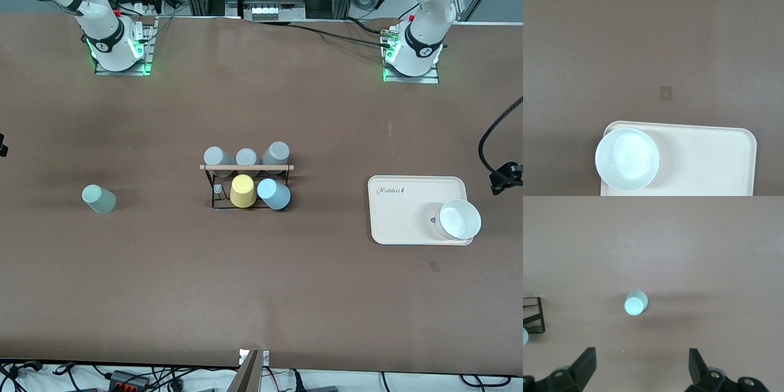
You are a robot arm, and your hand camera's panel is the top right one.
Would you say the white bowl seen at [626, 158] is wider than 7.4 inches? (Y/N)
N
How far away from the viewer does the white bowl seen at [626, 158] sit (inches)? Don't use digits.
twenty inches
